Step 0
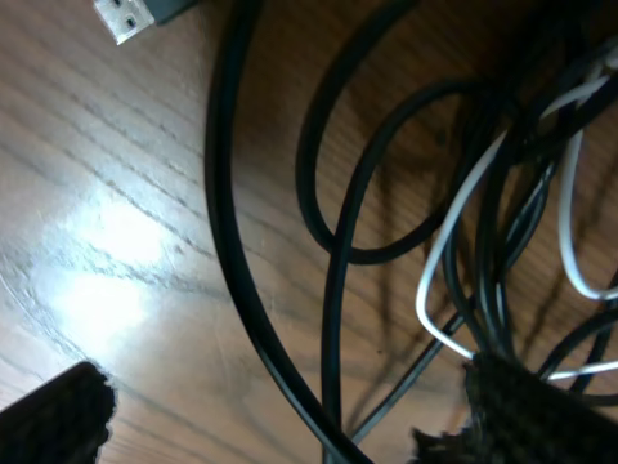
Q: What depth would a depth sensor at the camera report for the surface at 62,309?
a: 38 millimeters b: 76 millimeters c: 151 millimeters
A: c
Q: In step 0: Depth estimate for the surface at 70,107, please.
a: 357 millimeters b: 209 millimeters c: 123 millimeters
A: c
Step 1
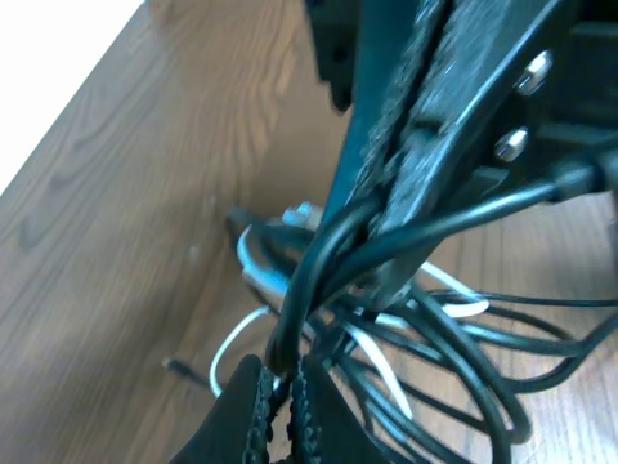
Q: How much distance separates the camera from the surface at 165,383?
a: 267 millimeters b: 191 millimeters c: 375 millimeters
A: c
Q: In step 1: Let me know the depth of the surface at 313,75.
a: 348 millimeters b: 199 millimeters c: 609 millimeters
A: c
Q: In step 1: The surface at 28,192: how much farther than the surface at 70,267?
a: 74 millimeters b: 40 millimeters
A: a
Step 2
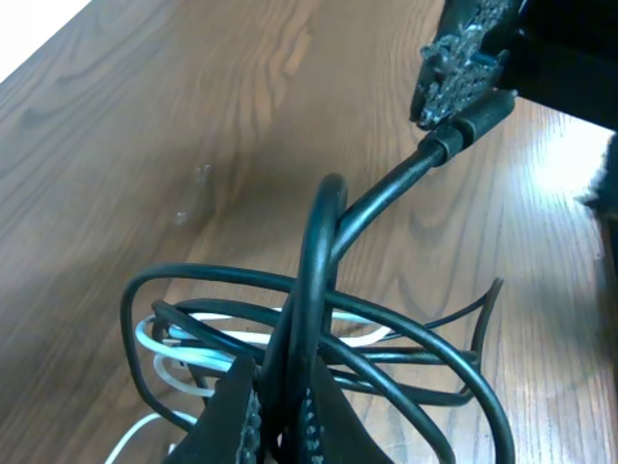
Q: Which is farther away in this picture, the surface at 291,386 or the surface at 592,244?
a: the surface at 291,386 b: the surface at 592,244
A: b
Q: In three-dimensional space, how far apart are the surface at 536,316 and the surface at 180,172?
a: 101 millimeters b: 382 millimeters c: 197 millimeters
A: b
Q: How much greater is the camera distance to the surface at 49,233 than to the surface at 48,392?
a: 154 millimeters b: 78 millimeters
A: b
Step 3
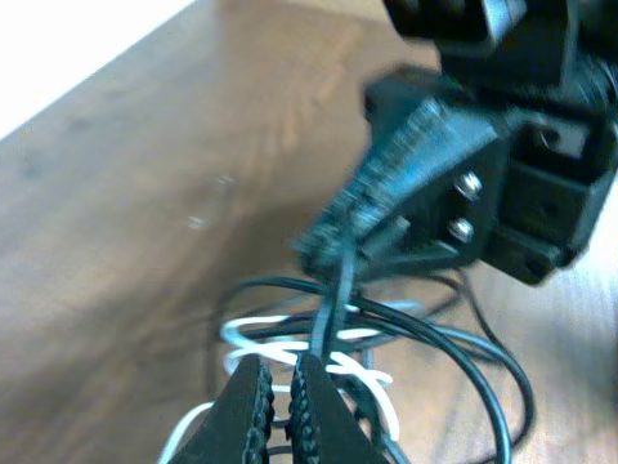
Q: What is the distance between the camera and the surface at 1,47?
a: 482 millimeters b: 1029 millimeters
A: a
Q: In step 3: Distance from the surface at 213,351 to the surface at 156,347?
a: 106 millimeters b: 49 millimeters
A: b
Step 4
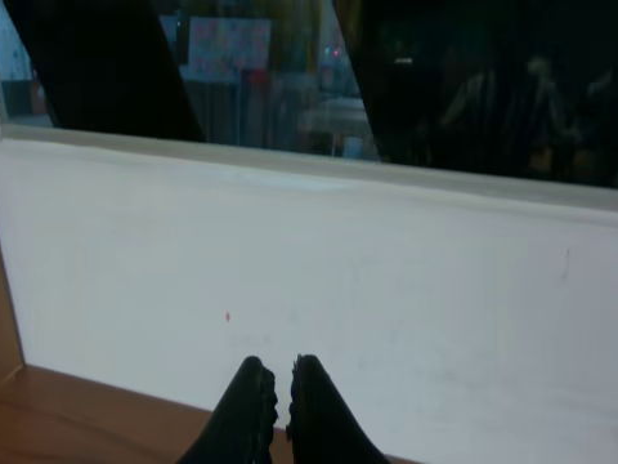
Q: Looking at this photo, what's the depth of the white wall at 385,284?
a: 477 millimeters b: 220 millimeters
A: a
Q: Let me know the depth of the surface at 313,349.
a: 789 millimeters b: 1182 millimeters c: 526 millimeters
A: c
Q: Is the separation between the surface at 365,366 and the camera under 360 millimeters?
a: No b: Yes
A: a
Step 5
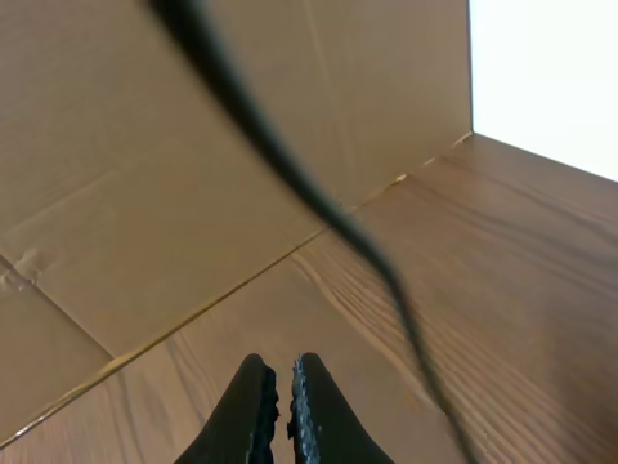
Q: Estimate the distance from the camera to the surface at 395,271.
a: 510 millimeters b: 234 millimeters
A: a
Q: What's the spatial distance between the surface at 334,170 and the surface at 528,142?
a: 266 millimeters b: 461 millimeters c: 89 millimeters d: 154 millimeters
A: a
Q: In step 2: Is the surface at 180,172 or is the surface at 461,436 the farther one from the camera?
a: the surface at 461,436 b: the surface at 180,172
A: b
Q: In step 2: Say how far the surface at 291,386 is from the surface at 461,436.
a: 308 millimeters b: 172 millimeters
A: a
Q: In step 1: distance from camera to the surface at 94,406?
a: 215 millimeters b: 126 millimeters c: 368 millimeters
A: c
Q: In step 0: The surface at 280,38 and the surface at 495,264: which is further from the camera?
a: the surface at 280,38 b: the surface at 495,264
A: b
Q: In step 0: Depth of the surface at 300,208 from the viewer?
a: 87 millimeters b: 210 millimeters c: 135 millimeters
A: c
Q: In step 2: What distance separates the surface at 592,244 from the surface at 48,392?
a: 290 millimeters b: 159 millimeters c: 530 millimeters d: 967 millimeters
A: c
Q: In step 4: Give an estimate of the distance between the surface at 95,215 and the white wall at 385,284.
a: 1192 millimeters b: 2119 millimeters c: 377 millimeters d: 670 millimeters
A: c
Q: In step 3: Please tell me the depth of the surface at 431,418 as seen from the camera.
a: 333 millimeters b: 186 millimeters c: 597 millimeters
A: a
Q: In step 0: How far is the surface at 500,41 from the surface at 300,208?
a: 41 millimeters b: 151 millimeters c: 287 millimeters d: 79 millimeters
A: d
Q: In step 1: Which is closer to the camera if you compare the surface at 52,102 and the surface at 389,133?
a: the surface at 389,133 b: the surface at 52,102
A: a
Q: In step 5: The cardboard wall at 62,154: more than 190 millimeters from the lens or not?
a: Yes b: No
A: a
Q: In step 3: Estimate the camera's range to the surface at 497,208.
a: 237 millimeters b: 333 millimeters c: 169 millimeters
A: c
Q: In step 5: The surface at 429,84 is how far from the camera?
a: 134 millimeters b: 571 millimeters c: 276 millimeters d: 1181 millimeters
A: b
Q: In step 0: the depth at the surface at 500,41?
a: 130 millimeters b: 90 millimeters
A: a
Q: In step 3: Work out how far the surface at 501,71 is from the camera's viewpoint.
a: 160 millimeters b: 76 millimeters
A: a
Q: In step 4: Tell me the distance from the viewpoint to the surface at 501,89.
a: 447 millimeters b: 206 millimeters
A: a
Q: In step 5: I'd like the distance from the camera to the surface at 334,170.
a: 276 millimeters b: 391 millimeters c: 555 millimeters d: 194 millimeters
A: c
